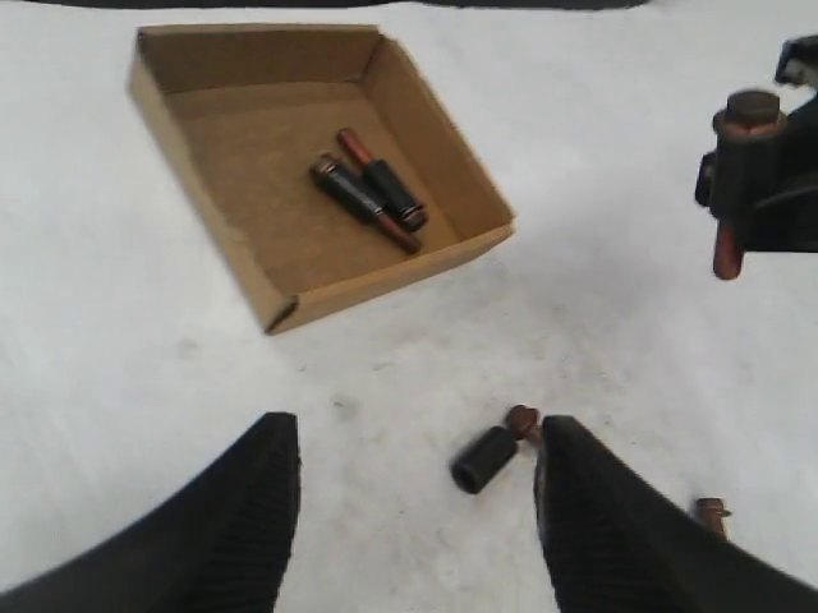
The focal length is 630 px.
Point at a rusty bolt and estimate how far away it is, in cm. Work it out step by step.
Position in the image: (520, 420)
Endpoints: (519, 440), (530, 407)
Size in pixels = sqrt((530 - 519)**2 + (440 - 407)**2) = 35 px
True size ~ 1.8 cm
Depth = focal length * true size / size in pixels = 630 * 1.8 / 35 = 32.4 cm
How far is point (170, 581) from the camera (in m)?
0.065
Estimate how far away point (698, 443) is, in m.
0.402
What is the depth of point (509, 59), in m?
0.518
